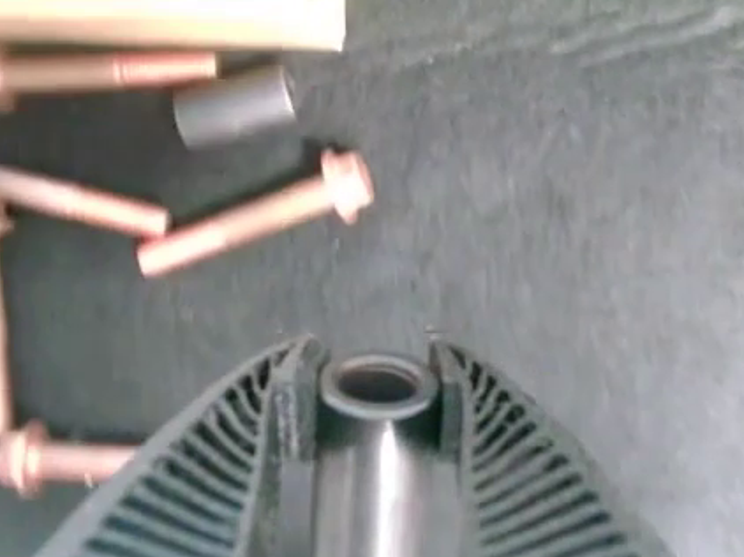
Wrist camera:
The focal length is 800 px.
Q1. Longest visible extent of the loose dark sleeve at (233, 106)? A rough figure will do.
A1. roughly 4 cm

Q2. Give me the depth of the metal sleeve at (364, 487). A rough figure will do.
A2. roughly 12 cm

Q3. How wide is the loose dark sleeve at (233, 106) from the gripper's point of view? A rough figure will do.
A3. roughly 2 cm

